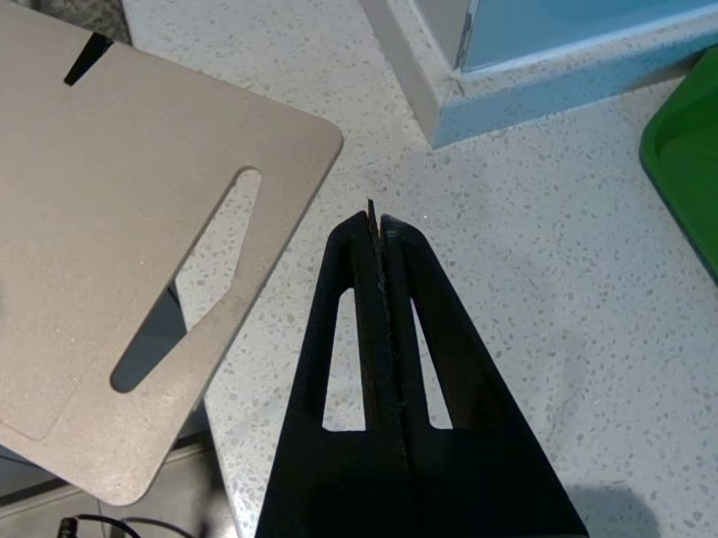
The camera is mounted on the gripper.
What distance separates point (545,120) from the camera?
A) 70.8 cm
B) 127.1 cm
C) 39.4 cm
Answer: C
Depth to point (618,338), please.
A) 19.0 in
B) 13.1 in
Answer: B
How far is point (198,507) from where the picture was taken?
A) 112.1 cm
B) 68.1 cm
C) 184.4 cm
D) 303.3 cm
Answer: A
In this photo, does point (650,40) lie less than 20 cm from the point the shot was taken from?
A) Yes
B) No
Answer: B
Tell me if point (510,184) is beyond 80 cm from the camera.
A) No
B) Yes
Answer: A
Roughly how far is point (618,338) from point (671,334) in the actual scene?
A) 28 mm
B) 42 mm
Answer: A
